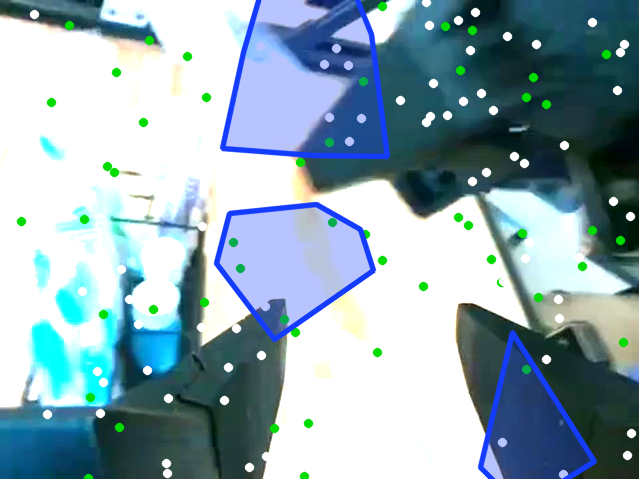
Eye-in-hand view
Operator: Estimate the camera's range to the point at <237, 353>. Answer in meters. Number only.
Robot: 0.077
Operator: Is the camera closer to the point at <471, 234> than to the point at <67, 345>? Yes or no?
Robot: No
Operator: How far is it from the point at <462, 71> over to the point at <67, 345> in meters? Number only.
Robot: 0.187
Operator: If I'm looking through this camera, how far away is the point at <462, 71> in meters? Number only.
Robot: 0.080
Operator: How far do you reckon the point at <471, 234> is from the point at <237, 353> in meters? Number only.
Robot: 0.428
